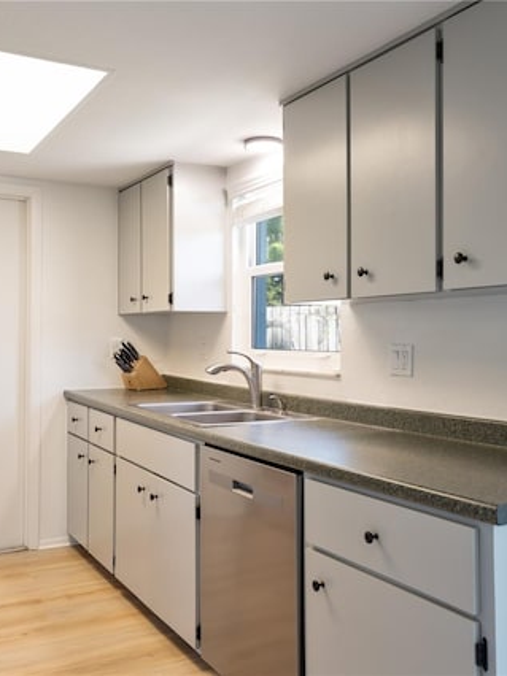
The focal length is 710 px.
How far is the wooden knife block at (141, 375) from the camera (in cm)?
405.5
